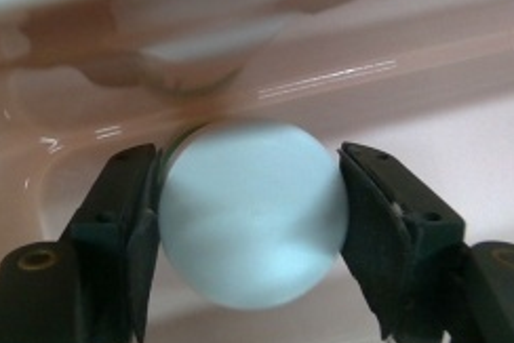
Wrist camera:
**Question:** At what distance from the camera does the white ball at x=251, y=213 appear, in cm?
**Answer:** 9.1 centimetres

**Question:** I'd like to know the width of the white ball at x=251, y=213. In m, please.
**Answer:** 0.038 metres

